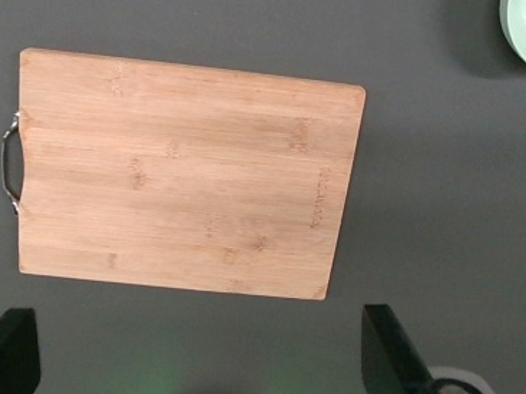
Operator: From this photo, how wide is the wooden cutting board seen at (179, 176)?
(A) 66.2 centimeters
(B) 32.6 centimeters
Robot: B
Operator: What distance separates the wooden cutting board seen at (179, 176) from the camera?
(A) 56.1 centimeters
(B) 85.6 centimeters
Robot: A
